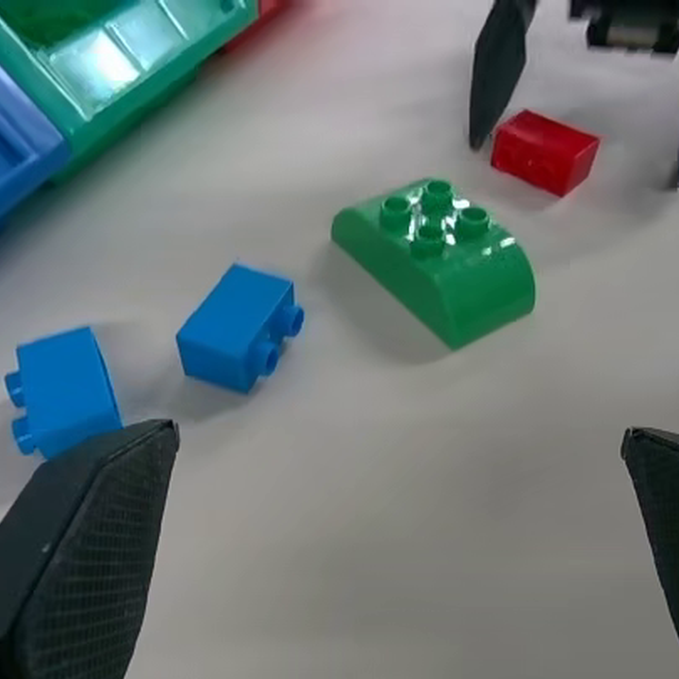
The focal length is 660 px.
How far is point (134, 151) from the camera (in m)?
0.250
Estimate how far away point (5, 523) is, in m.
0.068
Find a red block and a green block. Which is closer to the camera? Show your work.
Red block: pixel (550, 155), depth ≈ 23.1 cm
Green block: pixel (425, 242), depth ≈ 18.8 cm
Compare the depths: 18.8 < 23.1
Closer to the camera: green block
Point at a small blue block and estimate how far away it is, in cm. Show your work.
Location: (230, 342)
Opposite edges: (207, 381), (274, 275)
Apparent size = √((274 − 207)² + (381 − 275)²) = 125 px
Physical size ≈ 3.5 cm
Distance = focal length × physical size / apparent size = 660 × 3.5 / 125 = 18.5 cm
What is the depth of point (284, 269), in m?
0.209
